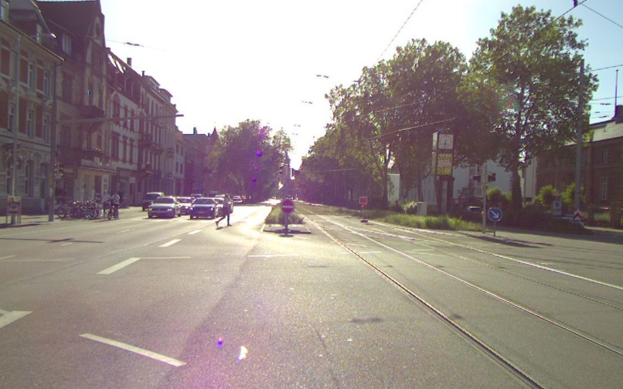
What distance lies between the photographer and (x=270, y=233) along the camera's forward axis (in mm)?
21124

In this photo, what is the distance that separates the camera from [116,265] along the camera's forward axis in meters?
10.5

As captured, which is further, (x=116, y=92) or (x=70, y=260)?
(x=116, y=92)

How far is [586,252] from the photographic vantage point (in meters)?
18.3

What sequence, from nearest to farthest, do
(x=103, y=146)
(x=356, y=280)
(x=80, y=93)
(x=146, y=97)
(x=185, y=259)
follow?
1. (x=356, y=280)
2. (x=185, y=259)
3. (x=80, y=93)
4. (x=103, y=146)
5. (x=146, y=97)

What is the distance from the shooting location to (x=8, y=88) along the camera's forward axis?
3256 centimetres

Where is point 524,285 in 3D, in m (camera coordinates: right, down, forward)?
(3.73, 1.56, 10.27)

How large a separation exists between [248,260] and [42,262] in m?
4.31

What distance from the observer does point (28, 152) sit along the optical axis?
117 ft

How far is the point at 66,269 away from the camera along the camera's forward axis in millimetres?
9702

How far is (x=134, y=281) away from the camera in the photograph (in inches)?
340

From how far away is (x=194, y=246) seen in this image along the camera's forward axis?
593 inches

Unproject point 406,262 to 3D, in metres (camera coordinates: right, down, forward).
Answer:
(2.16, 1.53, 13.21)

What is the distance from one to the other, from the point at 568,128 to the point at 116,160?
136 feet

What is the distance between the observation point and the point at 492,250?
1763cm

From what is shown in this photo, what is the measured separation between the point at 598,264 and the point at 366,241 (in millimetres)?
6817

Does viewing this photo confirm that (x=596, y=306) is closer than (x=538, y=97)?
Yes

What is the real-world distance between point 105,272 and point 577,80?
47.2 metres

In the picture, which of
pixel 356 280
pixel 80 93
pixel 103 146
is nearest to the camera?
pixel 356 280

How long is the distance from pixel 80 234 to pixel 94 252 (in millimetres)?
6759

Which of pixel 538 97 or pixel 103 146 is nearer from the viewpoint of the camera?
pixel 538 97

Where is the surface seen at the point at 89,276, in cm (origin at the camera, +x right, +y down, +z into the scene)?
(-381, 135, 904)

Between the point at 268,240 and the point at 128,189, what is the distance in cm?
4732
